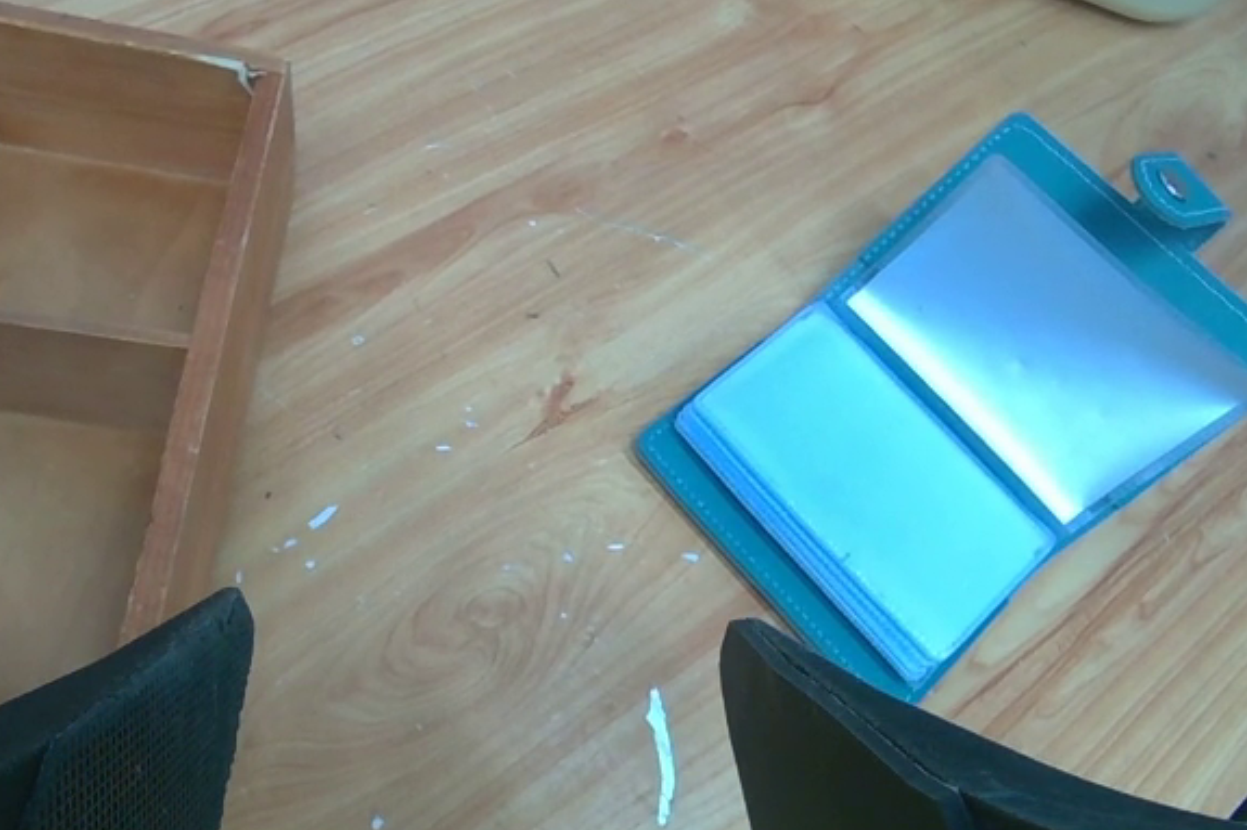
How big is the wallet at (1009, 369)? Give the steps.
True span ≈ 15.5 cm
Opposite edges: (758, 586), (1213, 195)
Span in pixels = √((1213 − 758)² + (586 − 195)²) = 600 px
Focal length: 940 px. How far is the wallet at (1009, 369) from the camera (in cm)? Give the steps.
Depth = focal length × true span ÷ span in pixels = 940 × 15.5 ÷ 600 = 24.3 cm
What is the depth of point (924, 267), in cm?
26.4
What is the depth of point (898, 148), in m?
0.325
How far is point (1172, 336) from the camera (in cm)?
23.6
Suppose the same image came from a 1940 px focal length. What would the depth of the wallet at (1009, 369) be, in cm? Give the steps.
Depth = focal length × true span ÷ span in pixels = 1940 × 15.5 ÷ 600 = 50.1 cm
